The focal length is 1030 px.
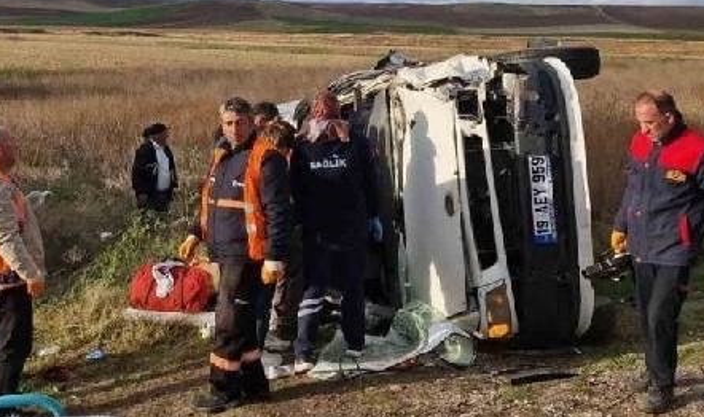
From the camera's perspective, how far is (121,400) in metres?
6.13

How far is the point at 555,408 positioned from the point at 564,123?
175 cm

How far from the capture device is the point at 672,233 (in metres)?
5.14

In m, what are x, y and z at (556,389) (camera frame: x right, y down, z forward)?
(1.14, 1.01, 5.69)

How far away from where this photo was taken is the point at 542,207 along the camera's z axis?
20.2ft

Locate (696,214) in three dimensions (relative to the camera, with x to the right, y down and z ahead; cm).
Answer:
(175, 3, 512)

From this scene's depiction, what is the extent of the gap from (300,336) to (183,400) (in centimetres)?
80

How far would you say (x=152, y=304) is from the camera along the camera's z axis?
24.2 ft

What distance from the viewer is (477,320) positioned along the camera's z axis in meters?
6.24

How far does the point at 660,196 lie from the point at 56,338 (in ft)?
14.3

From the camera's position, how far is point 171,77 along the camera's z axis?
108 feet

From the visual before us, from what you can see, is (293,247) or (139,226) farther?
(139,226)

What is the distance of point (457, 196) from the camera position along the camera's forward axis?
6.23 metres

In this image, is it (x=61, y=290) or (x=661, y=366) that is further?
(x=61, y=290)

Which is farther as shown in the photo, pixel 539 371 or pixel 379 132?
pixel 379 132

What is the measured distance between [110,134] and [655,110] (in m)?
12.3

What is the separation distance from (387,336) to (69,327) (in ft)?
7.81

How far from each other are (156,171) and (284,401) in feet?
16.0

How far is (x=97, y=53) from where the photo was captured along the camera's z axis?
5430cm

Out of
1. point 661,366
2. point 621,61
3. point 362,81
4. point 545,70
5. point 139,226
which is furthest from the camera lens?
point 621,61

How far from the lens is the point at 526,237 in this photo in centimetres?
618

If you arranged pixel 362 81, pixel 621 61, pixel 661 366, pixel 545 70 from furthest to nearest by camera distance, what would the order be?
pixel 621 61 > pixel 362 81 > pixel 545 70 > pixel 661 366

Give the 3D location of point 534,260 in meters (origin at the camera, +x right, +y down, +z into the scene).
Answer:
(1.10, 0.31, 6.18)
